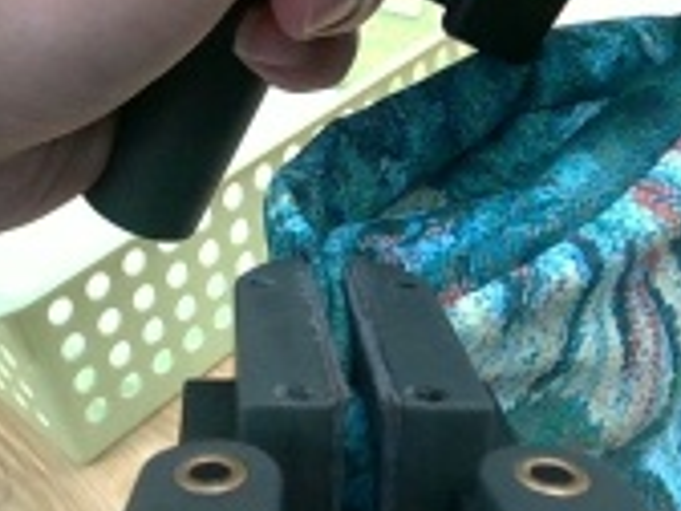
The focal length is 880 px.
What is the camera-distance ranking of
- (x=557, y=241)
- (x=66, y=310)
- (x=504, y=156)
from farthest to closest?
(x=66, y=310)
(x=504, y=156)
(x=557, y=241)

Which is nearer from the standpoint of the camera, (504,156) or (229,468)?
(229,468)

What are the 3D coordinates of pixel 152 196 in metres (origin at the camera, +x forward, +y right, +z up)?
(0.157, -0.034, 0.011)

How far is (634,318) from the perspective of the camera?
125 millimetres

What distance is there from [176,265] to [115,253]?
0.03 m

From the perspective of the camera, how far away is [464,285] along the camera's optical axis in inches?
4.41

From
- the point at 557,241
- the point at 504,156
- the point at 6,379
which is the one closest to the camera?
the point at 557,241

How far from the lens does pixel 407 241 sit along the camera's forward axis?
0.12m

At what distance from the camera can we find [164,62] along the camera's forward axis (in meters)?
0.13

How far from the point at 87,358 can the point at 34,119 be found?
0.17 metres

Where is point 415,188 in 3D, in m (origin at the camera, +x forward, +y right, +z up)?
(0.147, 0.012, 0.011)

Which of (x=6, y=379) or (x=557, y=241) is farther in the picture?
(x=6, y=379)

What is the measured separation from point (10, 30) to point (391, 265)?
6.0 cm

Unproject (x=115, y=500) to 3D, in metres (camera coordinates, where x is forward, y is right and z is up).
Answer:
(0.291, -0.077, -0.084)

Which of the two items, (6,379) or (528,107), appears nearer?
(528,107)

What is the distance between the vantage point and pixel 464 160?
15.0cm

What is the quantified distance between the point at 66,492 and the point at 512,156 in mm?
219

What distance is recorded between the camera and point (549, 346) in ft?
0.38

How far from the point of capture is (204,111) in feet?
0.49

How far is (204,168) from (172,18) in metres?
0.04

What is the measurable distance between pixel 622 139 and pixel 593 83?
0.071ft

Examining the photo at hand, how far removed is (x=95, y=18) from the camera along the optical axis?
0.385ft

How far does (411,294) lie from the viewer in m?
0.10
